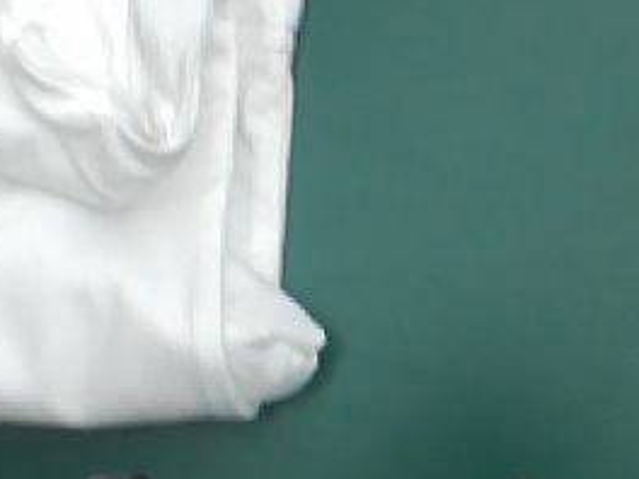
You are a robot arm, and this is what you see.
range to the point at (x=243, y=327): 29 cm
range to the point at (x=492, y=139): 32 cm
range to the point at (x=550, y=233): 31 cm
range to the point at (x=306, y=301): 32 cm
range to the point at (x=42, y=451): 33 cm
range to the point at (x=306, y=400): 32 cm
